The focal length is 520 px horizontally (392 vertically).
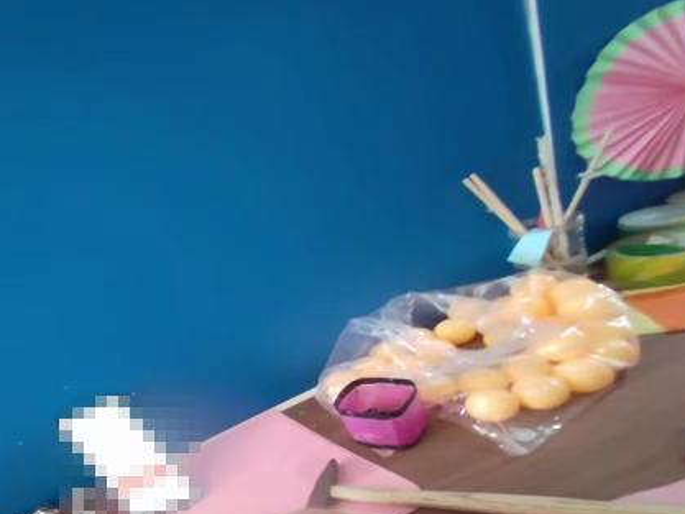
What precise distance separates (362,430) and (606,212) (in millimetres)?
476

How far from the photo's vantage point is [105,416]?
0.452 m

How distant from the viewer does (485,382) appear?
55.6cm

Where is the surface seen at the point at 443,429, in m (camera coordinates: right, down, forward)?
(0.101, 0.213, 0.532)

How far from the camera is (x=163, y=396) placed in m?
0.519

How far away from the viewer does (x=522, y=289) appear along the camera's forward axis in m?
0.661

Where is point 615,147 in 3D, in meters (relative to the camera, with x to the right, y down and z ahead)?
(0.252, -0.127, 0.763)

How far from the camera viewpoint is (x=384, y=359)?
0.552 metres

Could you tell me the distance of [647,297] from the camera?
70.4cm

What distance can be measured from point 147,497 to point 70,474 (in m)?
0.086

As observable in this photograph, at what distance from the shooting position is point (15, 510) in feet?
1.367

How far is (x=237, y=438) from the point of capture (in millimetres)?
555

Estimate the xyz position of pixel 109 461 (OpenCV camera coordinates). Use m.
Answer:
(-0.206, 0.256, 0.436)

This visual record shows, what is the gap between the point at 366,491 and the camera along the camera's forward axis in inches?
17.19
